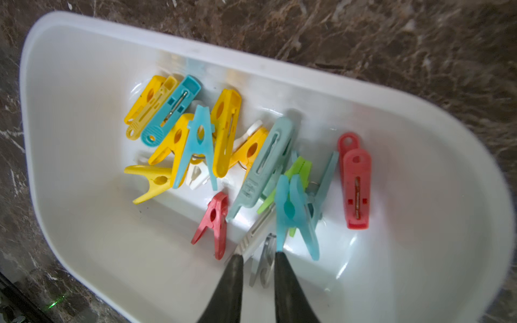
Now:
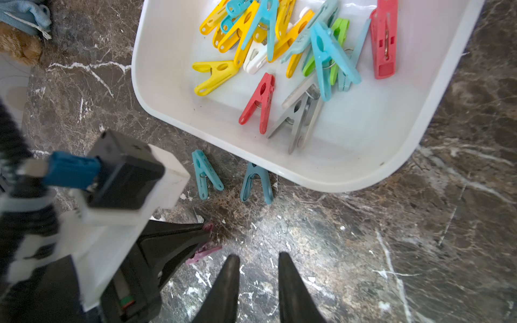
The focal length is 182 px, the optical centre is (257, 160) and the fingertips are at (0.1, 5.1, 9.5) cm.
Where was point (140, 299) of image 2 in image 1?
out of view
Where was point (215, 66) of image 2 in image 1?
[151, 178]
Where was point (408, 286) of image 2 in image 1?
out of view
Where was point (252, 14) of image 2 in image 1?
[182, 134]
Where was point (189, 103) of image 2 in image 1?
[130, 207]
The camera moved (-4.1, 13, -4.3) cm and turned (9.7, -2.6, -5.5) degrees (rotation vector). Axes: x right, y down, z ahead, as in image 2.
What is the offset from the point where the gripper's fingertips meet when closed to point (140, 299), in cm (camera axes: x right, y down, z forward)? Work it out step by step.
In image 1: out of view, so can't triangulate
Depth ≈ 11.6 cm
Right of the camera ≈ -7.5 cm
Down from the camera ≈ 8.3 cm
Offset = (right, down, depth) - fingertips = (-7.5, 8.3, 11.6) - (0.1, 5.1, 9.5) = (-7.6, 3.2, 2.1) cm
Would closing now pinch that exact spot? no
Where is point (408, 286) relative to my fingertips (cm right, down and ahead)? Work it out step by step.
In image 1: out of view, so can't triangulate
Depth ≈ 15.2 cm
Right of the camera ≈ 12.7 cm
Down from the camera ≈ 9.9 cm
Offset = (right, down, depth) - fingertips = (12.7, 9.9, 15.2) - (0.1, 5.1, 9.5) = (12.6, 4.8, 5.7) cm
Would closing now pinch that exact spot? no
